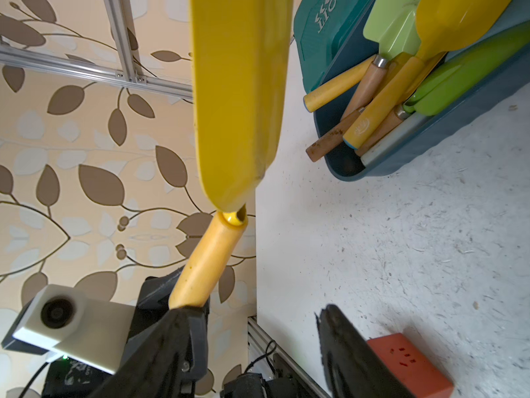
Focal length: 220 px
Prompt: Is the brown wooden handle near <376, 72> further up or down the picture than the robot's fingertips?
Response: up

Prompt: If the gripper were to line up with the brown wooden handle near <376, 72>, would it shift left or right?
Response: right

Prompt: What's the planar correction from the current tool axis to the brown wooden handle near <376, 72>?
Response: right: 14 centimetres and up: 9 centimetres

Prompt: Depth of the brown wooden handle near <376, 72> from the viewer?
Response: 26 centimetres

